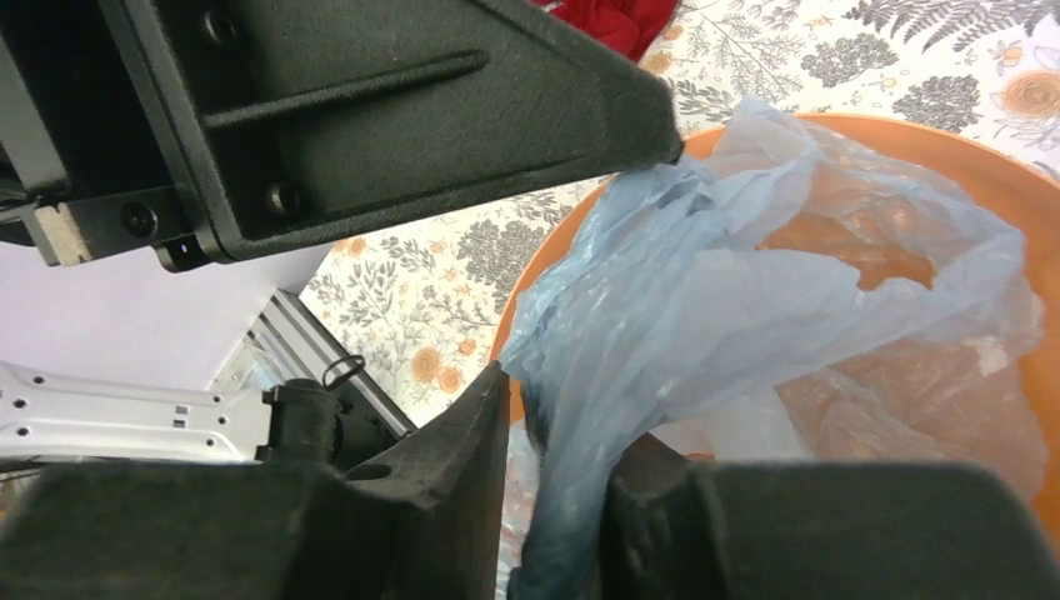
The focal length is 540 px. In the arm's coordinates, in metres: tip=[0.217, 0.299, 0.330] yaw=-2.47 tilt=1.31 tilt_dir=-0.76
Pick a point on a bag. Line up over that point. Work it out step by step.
Bag: at (690, 328)
Going straight down, the gripper lands at: (737, 474)
Gap right in the picture: about 0.050 m (measured in the arm's xy plane; from this camera angle, the point appears left of the landing spot)
Gap up in the picture: about -0.005 m (measured in the arm's xy plane; from this camera angle, the point appears above the landing spot)
Picture right, in the arm's axes = (cos(yaw), sin(yaw)) = (cos(-2.47), sin(-2.47)) = (-0.783, -0.622)
Picture up, in the arm's axes = (-sin(yaw), cos(yaw)) = (0.622, -0.783)
Move = gap right * picture right + gap up * picture up = 0.050 * (-0.783, -0.622) + (-0.005) * (0.622, -0.783) = (-0.042, -0.027) m
Goal = tip + move = (0.217, 0.299) + (-0.042, -0.027) = (0.175, 0.272) m
Length of the move = sqrt((-0.042)^2 + (-0.027)^2) = 0.050 m
Lined up already (within 0.02 m)? 0.050 >= 0.02, so no
